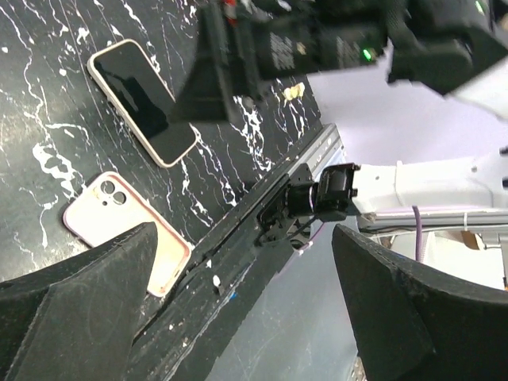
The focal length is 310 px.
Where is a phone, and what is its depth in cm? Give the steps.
Location: (122, 71)
Edge pixels: (106, 48), (182, 156)
Size in pixels = sqrt((182 - 106)^2 + (156 - 48)^2) = 132 px
Physical size ≈ 15.2 cm
Depth = focal length * physical size / size in pixels = 310 * 15.2 / 132 = 35.7 cm
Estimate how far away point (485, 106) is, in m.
0.271
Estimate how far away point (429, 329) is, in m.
0.072
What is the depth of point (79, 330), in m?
0.082
